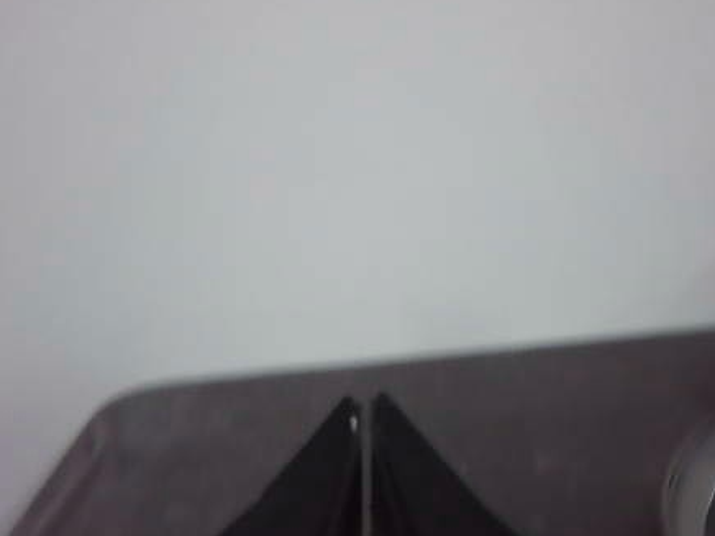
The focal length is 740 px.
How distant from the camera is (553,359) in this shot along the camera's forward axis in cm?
80.1

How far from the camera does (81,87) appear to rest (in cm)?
74.9

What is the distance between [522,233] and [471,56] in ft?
0.623

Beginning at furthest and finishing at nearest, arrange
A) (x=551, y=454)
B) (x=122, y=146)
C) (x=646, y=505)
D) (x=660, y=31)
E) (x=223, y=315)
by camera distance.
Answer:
(x=223, y=315) > (x=122, y=146) > (x=660, y=31) > (x=551, y=454) > (x=646, y=505)

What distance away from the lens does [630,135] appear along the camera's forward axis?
73.4cm

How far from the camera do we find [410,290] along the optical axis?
80.2 cm

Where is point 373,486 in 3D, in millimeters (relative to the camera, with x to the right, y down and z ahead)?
(2, 33, 113)

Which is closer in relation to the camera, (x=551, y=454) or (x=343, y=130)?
(x=551, y=454)

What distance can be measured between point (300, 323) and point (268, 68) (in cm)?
27.6

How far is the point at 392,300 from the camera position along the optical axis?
2.647 feet

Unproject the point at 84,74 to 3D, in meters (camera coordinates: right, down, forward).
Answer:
(-0.272, -0.193, 0.745)

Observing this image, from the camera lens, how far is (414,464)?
0.101m

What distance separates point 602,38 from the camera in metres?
0.707

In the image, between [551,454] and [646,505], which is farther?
[551,454]

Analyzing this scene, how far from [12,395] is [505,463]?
560mm

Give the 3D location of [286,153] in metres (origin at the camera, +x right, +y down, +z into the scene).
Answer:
(-0.073, -0.118, 0.761)

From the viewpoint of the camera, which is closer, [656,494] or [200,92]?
[656,494]

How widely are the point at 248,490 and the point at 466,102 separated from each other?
421 millimetres

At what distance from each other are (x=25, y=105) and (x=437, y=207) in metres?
0.430

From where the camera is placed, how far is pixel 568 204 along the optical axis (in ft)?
2.497

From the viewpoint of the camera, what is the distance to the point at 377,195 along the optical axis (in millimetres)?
770

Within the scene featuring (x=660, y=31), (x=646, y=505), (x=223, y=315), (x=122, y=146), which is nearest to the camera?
(x=646, y=505)

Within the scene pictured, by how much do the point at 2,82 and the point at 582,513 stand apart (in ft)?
2.196
